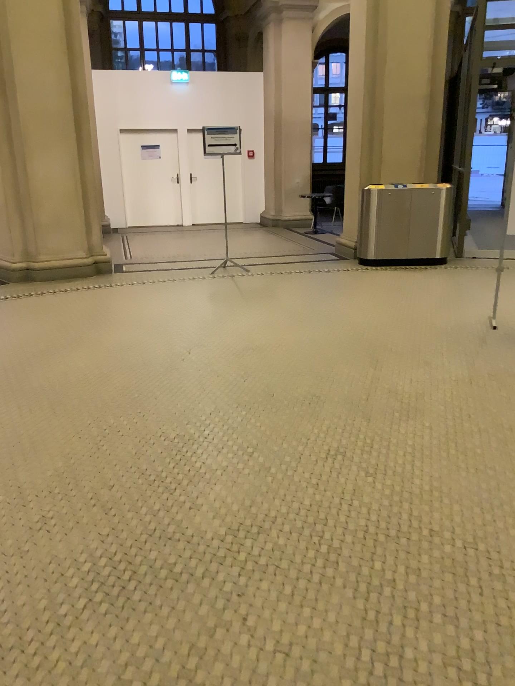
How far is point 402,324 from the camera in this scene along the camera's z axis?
15.5ft

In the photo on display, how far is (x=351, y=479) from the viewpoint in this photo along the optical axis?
2.52m

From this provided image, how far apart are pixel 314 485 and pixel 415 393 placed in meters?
1.18

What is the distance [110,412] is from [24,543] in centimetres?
113

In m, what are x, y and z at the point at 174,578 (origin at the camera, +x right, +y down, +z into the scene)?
(-0.28, 0.83, 1.94)

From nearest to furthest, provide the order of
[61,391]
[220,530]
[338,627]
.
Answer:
[338,627] < [220,530] < [61,391]

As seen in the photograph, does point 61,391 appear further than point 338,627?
Yes

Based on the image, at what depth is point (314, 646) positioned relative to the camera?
1.67 m

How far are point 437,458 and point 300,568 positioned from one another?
101 cm

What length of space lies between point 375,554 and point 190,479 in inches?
35.3

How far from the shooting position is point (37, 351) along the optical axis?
4223mm

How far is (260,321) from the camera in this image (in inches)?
191

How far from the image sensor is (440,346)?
4227 mm

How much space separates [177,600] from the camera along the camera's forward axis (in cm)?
185

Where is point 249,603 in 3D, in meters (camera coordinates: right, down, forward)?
(-0.02, 0.86, 1.83)

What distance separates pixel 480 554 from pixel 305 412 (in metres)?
1.30

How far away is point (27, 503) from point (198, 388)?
1.34 meters

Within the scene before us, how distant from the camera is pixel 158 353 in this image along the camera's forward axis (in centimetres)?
412

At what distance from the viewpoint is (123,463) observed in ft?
8.82

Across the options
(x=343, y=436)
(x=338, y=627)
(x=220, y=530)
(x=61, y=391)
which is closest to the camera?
(x=338, y=627)

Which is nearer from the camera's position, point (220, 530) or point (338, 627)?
point (338, 627)

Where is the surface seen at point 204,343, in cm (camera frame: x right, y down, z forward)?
(-40, 6, 434)
